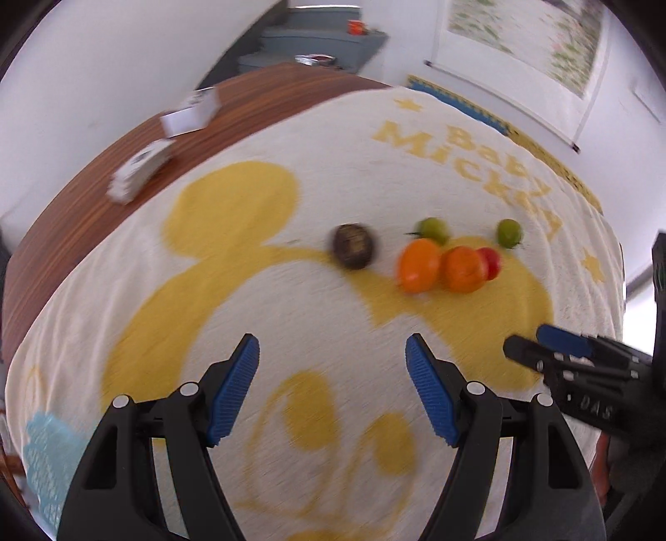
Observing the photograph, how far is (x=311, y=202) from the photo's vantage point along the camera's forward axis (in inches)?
9.60

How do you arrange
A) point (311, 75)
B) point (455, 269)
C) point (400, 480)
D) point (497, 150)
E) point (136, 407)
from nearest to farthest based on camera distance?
point (136, 407) → point (400, 480) → point (455, 269) → point (497, 150) → point (311, 75)

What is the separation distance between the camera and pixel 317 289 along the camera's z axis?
198mm

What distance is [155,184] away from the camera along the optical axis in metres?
0.279

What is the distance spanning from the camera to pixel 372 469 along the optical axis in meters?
0.131

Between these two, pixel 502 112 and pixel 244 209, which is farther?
pixel 502 112

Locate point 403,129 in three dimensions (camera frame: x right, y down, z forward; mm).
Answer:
(108, -212, 324)

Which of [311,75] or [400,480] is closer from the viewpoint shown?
[400,480]

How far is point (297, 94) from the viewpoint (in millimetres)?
405

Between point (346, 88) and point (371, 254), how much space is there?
0.427m

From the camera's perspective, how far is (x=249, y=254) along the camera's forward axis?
0.214 metres

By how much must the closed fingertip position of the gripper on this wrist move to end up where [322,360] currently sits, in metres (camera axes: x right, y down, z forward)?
(-0.005, 0.025, 0.040)

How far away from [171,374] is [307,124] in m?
0.348

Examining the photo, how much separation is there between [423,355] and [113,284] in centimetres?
28.2

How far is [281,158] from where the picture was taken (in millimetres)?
282

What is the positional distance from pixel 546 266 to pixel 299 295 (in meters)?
0.264

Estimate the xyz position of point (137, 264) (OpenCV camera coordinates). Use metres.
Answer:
(-0.197, -0.010, 0.208)

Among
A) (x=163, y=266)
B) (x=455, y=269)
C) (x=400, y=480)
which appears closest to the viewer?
(x=400, y=480)

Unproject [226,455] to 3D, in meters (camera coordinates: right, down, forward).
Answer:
(-0.072, 0.125, 0.133)

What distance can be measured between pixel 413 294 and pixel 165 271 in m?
0.222

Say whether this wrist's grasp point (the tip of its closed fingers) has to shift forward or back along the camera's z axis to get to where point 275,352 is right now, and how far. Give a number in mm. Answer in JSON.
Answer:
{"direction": "forward", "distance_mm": 42}

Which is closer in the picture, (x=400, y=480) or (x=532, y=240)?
(x=400, y=480)

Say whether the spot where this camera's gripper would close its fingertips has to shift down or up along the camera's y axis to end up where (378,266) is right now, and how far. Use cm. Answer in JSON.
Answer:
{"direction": "up", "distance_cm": 4.0}

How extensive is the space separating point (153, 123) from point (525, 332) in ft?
2.378

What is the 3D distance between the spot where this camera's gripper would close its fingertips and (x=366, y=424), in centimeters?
7.1

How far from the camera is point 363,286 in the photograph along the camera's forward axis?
0.653 ft

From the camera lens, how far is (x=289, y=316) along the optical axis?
187 millimetres
